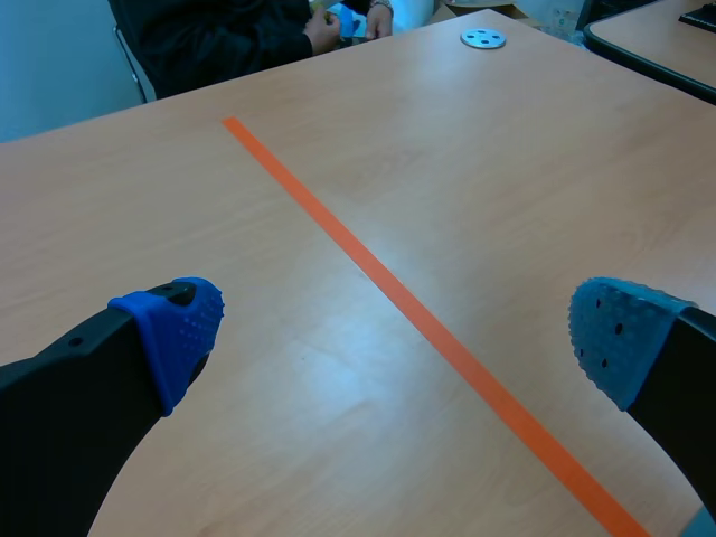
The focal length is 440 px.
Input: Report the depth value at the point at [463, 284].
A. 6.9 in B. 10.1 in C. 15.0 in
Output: C. 15.0 in
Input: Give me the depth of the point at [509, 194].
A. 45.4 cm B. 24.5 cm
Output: A. 45.4 cm
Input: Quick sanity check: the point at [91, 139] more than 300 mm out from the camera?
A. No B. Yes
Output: B. Yes
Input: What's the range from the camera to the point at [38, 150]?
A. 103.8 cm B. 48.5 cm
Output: B. 48.5 cm
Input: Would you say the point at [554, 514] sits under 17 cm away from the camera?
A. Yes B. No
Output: B. No
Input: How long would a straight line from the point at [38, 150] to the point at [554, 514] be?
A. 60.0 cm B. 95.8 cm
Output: A. 60.0 cm
